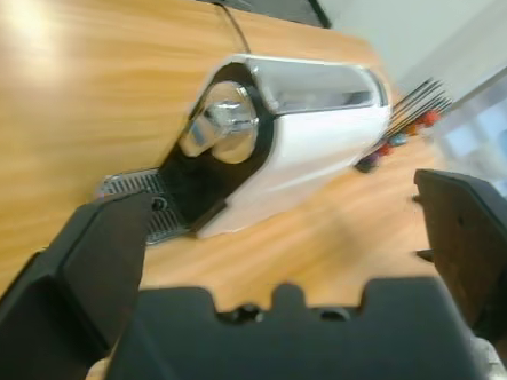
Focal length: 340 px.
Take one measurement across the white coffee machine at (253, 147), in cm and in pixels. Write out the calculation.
True span: about 26.0 cm
Opposite edges: (156, 242), (339, 64)
Span in pixels = sqrt((339 - 156)^2 + (242 - 64)^2) = 255 px
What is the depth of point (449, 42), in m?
2.084
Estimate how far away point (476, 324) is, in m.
0.085
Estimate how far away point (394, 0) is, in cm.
225.7
